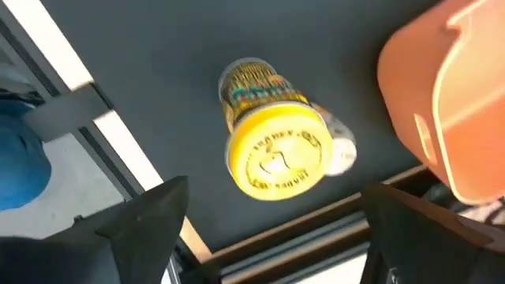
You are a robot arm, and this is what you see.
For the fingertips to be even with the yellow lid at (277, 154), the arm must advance 0.01 meters.
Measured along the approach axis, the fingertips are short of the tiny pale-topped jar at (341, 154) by 0.07 meters.
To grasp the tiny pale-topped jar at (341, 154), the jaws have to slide right.
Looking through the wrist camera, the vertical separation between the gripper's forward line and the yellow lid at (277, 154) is 0.01 meters up.
